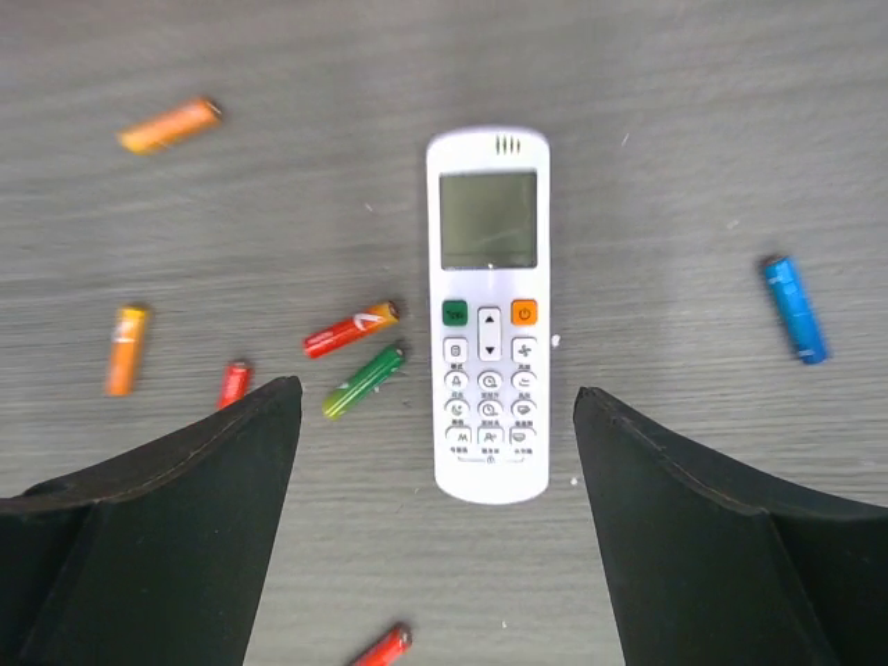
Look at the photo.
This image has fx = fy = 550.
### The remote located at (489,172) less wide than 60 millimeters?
yes

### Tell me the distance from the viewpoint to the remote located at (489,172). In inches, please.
approximately 7.9 inches

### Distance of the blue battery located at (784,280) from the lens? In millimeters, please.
approximately 203 millimeters

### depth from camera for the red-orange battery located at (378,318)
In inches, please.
approximately 8.8 inches

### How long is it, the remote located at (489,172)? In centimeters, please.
approximately 14.5 centimeters

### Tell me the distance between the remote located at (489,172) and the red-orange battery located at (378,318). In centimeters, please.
approximately 7.3 centimeters

